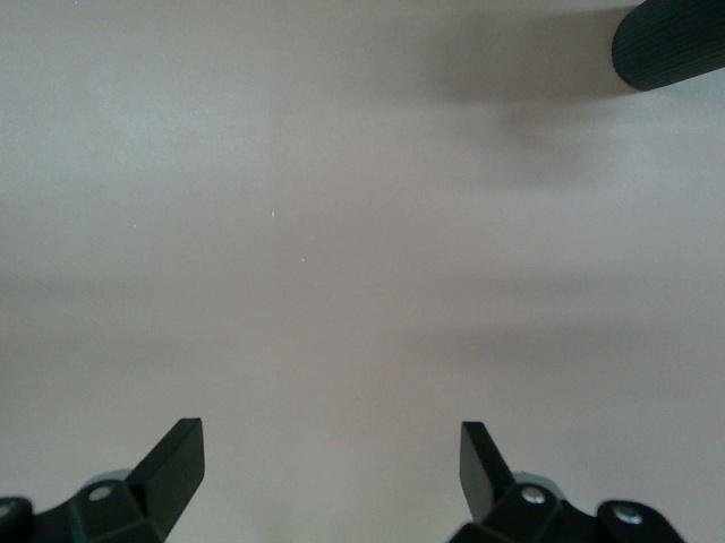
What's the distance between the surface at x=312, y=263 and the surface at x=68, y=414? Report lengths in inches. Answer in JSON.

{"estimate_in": 15.7}

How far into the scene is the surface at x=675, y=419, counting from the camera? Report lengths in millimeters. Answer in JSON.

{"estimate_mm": 605}

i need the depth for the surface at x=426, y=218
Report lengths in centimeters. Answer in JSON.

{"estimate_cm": 54.7}

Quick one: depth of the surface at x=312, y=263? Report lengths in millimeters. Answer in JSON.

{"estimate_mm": 556}

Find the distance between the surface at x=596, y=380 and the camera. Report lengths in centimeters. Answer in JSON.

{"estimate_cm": 59.2}

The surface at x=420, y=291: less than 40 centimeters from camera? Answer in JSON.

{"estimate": false}

